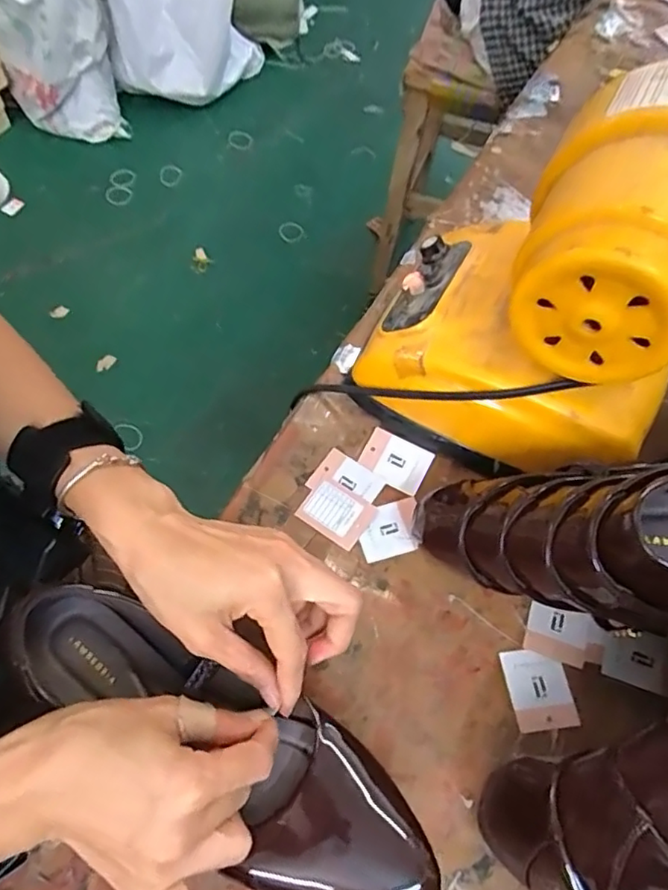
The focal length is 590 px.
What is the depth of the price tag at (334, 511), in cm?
42.9
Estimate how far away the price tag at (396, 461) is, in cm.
44.8
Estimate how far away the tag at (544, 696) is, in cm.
38.0
